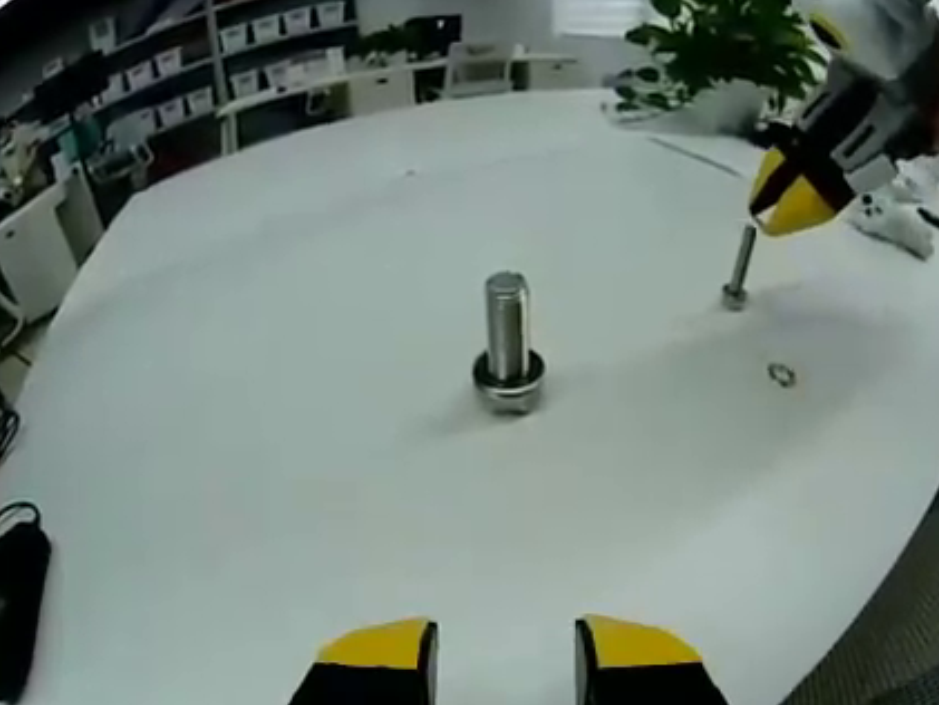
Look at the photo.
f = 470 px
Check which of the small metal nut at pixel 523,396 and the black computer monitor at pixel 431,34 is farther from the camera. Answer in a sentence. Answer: The black computer monitor is farther.
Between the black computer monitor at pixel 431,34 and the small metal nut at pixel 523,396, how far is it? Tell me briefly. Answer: Approximately 380.0 cm.
